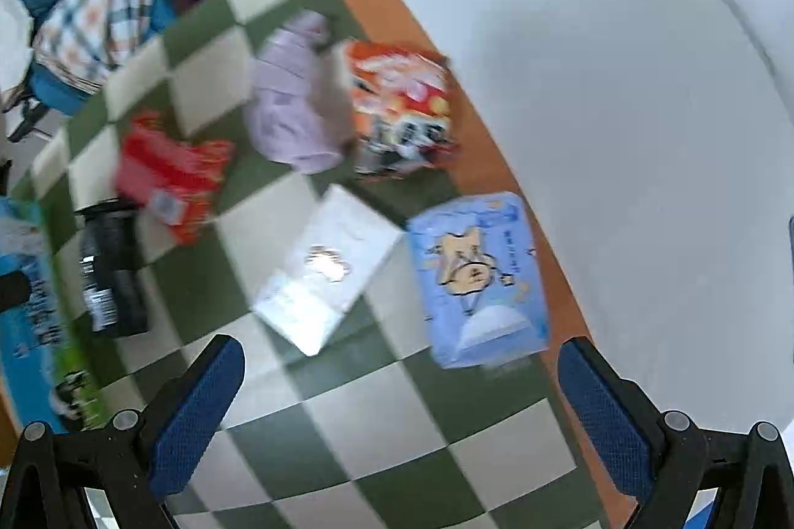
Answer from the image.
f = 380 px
### In a coordinate system for this image where y increases upward, would the white pack located at <329, 271> get a higher y value than the red pack located at <170, 173>?
no

### If we keep only the pixel columns to the right of the red pack located at <170, 173>'s center, is the white pack located at <329, 271>'s center kept?
yes

### Suppose a tracker confused the two and placed the black pack located at <111, 271> at the orange pack located at <403, 100>'s location. In the image, is its error toward the right or left?
right

### If the wrist camera rolled 180 degrees about its lens axis, on which side of the red pack located at <170, 173> would the cartoon located at <480, 281> appear, right or left?
left

